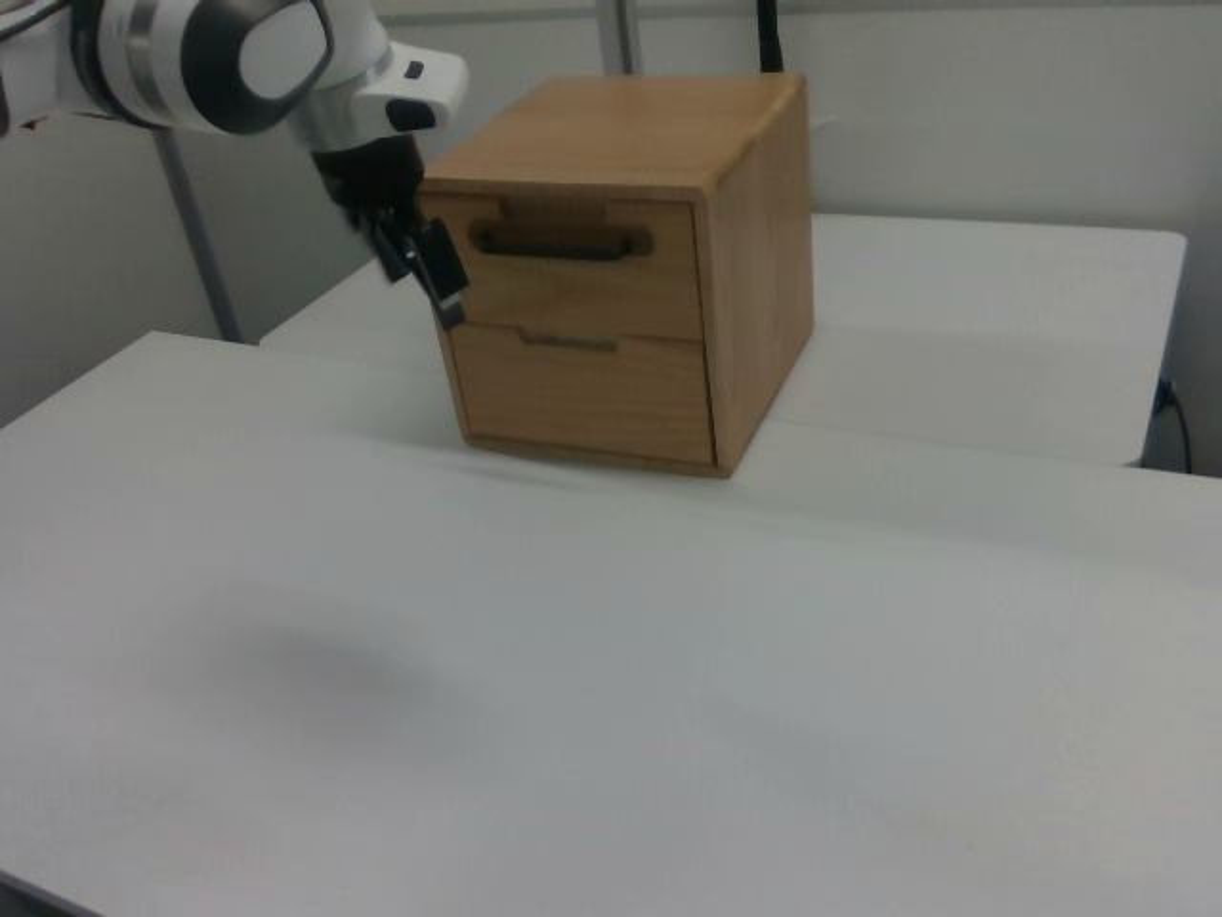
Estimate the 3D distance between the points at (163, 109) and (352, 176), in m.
0.15
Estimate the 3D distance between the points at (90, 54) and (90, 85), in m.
0.02
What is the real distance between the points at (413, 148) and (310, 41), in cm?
14.4
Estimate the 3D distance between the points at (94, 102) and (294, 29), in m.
0.14
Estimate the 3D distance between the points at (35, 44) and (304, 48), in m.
0.16
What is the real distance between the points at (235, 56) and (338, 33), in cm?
9.9
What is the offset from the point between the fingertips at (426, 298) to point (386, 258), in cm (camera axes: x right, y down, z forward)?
-3.5, -3.5, 0.9
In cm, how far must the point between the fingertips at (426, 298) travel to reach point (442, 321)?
5.1
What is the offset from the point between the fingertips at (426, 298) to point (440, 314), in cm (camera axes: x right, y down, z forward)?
1.8, 1.8, -4.6
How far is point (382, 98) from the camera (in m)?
0.78
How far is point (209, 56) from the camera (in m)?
0.67
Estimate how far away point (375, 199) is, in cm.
84.2
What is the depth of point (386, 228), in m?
0.88
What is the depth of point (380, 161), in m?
0.82
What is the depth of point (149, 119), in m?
0.72
